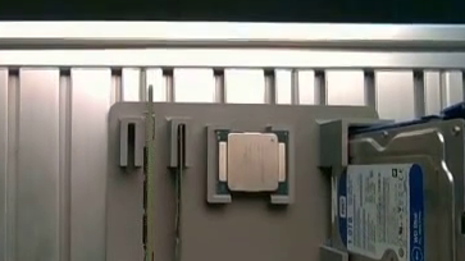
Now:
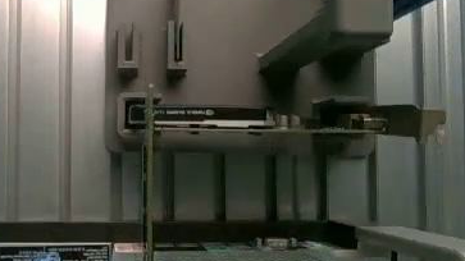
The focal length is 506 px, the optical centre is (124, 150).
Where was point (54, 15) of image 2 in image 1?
[53, 251]
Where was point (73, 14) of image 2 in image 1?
[71, 250]
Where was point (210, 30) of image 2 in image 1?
out of view
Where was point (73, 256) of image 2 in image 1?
out of view
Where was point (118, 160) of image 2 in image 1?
out of view
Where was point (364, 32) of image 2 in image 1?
out of view
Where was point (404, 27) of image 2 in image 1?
hidden
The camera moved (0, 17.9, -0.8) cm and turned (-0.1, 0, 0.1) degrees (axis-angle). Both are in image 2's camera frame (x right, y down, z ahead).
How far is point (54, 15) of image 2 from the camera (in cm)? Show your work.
Match in image 1: (53, 251)
Lens distortion: small
Corrected for the turn = (53, 251) rotated by (0.1, 0, -0.1) degrees = (53, 250)
Parallax in y = 250 − 15 = 235 px
Pixels from centre = 250 − 150 = 100 px
Depth = (focal length × move down − pixels from centre × move ahead) ÷ parallax = (506 × 17.9 − 100 × (-0.8)) ÷ 235 = (9057.4 − (-80)) ÷ 235 = 9137.4 ÷ 235 = 38.9 cm
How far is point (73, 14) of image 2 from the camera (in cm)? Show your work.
Match in image 1: (71, 250)
Lens distortion: small
Corrected for the turn = (71, 250) rotated by (0.1, 0, -0.1) degrees = (71, 249)
Parallax in y = 249 − 14 = 235 px
Pixels from centre = 249 − 150 = 99 px
Depth = (focal length × move down − pixels from centre × move ahead) ÷ parallax = (506 × 17.9 − 99 × (-0.8)) ÷ 235 = (9057.4 − (-79.2)) ÷ 235 = 9136.6 ÷ 235 = 38.9 cm
